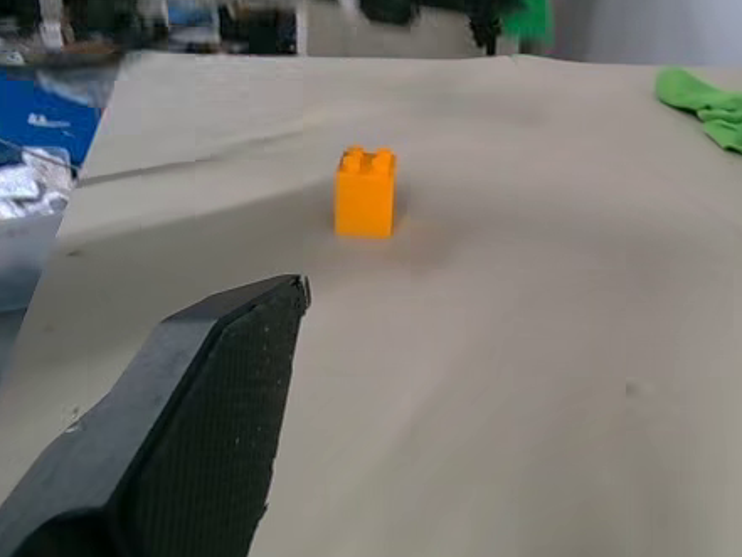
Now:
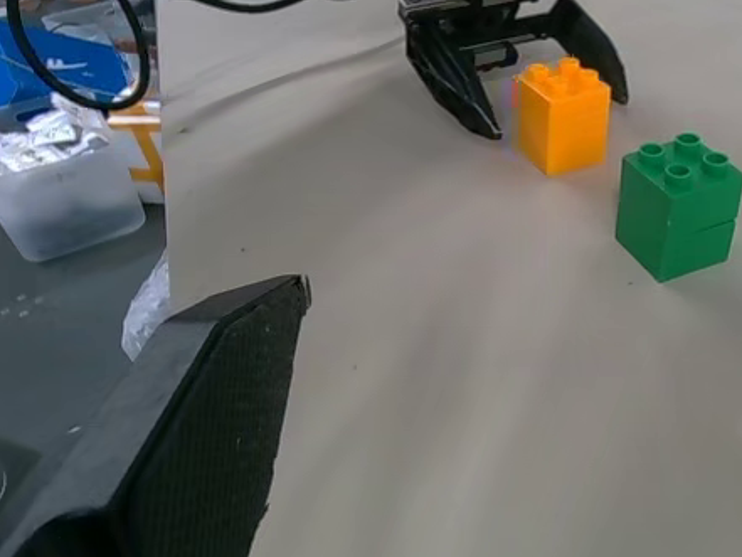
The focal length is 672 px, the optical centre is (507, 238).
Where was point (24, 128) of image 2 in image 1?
out of view
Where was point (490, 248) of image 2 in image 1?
[339, 438]
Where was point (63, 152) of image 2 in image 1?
[20, 208]
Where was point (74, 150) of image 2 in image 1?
[33, 208]
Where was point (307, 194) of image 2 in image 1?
hidden
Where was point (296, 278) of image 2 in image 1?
on the gripper
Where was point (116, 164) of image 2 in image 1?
hidden
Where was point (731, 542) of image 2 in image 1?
out of view
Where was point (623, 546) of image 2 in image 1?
out of view
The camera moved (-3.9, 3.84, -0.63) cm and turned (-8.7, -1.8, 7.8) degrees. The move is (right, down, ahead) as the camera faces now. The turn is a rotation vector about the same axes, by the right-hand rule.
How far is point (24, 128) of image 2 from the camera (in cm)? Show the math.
Match in image 1: out of view, so can't triangulate
Depth by eye ≈ 130.4 cm
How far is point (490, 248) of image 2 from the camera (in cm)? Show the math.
Match in image 1: (339, 438)
Lens distortion: small
With the camera's turn undone = (339, 438) rotated by (8.7, 1.8, -7.8) degrees = (387, 349)
Shift in x = 387 - 490 = -103 px
Pixels from centre = 387 - 507 = -120 px
Depth = (focal length × move right - pixels from centre × move ahead) / shift = (672 × (-3.9) - (-120) × (-0.63)) / (-103) = (-2620.8 - 75.6) / (-103) = -2696.4 / (-103) = 26.2 cm
